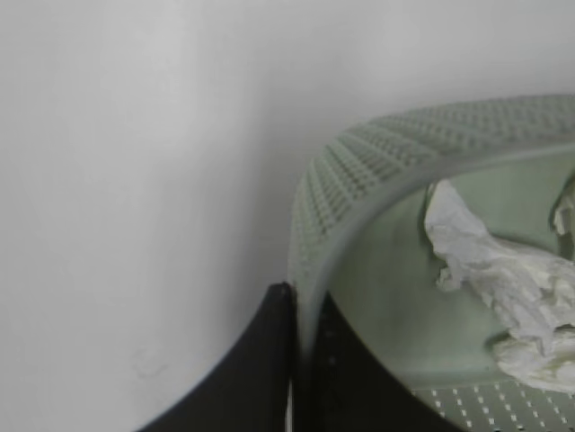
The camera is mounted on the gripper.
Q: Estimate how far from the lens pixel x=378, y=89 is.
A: It's about 22.2 centimetres away.
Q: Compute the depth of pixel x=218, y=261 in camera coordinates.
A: Depth: 24.5 centimetres.
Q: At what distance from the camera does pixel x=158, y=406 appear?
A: I'd estimate 27.0 centimetres.
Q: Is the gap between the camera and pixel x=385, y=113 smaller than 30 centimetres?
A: yes
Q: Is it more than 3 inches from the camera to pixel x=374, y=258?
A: yes
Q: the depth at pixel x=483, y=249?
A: The depth is 20.8 centimetres.
